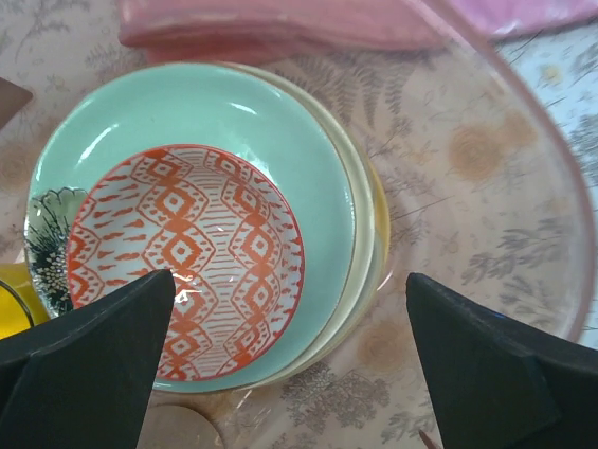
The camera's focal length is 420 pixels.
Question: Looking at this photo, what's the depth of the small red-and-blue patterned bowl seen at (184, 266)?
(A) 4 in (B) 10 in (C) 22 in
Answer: B

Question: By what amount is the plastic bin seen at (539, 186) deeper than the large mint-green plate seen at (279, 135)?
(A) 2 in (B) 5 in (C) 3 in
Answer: C

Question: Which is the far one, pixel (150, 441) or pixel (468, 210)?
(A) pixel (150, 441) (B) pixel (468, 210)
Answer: B

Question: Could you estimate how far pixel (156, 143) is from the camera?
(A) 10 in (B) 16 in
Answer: A

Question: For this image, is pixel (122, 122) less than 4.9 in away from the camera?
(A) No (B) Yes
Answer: A

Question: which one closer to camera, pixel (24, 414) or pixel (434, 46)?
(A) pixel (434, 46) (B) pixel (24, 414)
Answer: B

